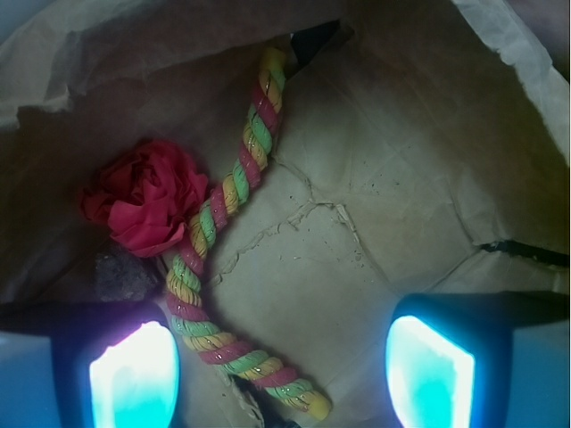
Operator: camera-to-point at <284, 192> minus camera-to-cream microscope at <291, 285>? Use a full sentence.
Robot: I can't find the cream microscope in this picture.
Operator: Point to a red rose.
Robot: <143, 195>
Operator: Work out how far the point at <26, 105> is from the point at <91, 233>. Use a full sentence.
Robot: As the crow flies, the point at <26, 105> to the point at <91, 233> is 107 millimetres.
